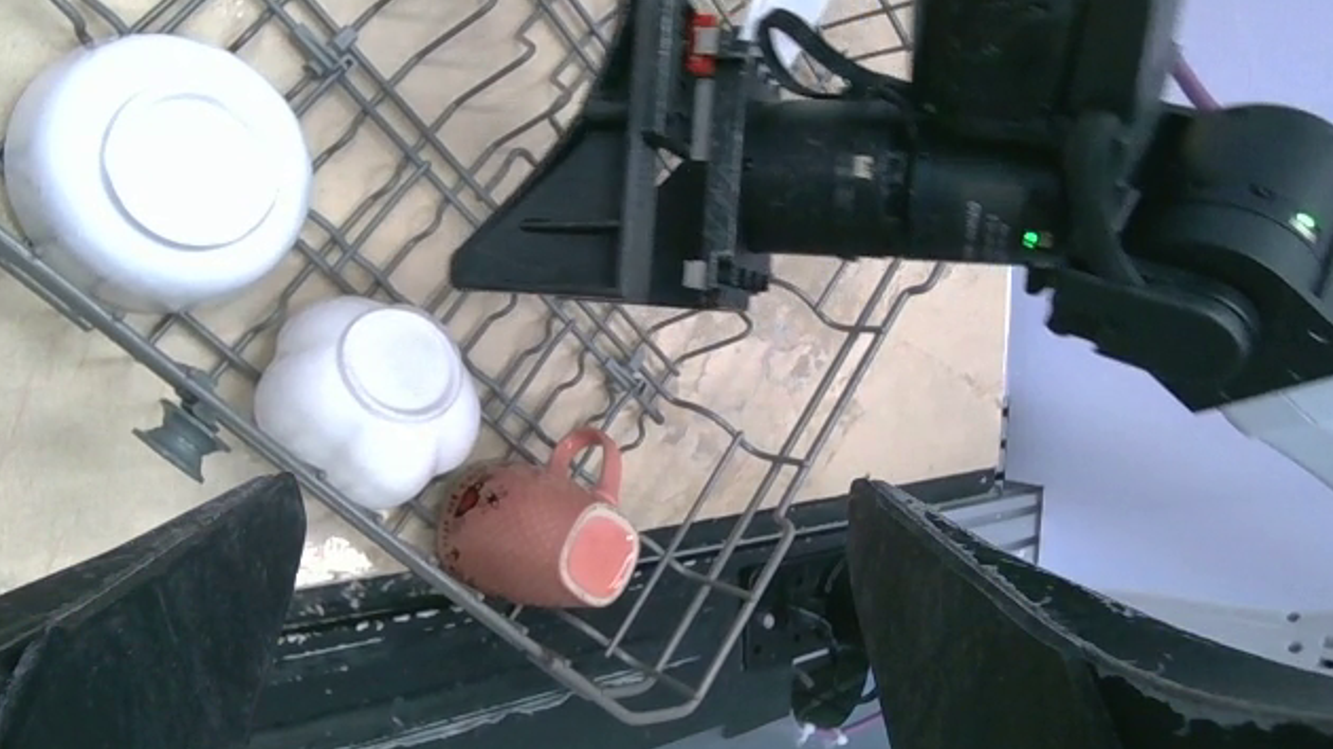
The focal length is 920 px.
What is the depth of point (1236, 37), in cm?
72.4
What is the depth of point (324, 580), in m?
0.432
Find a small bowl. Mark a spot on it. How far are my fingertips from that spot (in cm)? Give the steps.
Where the fingertips would meet: pixel (571, 494), depth ~ 14.8 cm
Small bowl: pixel (159, 163), depth ~ 32.2 cm
Ahead = object depth - fingertip depth = 32.2 - 14.8 = 17.4 cm
Right of the fingertips ~ -15.5 cm
Down from the fingertips ~ -8.8 cm
Straight-line distance = sqrt(ahead**2 + right**2 + down**2) = sqrt(17.4**2 + (-15.5)**2 + (-8.8)**2) = 24.9 cm
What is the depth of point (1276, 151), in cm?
26.6
